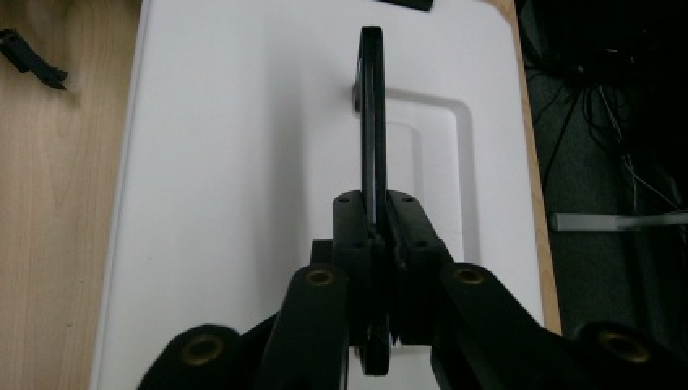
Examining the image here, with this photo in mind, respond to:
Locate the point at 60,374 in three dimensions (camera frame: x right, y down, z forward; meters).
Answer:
(-0.188, 0.119, 0.233)

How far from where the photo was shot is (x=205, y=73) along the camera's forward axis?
0.190 metres

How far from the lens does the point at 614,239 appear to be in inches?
55.56

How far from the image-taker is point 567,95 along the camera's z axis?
1448mm

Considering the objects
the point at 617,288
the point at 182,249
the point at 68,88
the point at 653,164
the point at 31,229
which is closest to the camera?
the point at 182,249

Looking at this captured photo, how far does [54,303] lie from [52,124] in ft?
0.415

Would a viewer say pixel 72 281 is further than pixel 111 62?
No

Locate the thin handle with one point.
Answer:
[372,114]

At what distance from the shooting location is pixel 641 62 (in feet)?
4.673

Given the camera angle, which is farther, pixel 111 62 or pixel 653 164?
pixel 653 164

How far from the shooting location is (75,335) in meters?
0.239

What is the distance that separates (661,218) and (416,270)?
1629 millimetres

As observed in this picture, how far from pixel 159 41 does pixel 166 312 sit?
0.454ft

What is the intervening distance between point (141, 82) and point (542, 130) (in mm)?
1486

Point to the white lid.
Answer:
(244,163)

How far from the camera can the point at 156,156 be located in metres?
0.174

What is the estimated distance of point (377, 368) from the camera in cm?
8.5

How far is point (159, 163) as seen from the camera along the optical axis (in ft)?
0.571

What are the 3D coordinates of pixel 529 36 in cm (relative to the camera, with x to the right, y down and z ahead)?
(76.9, -65.2, 144.6)
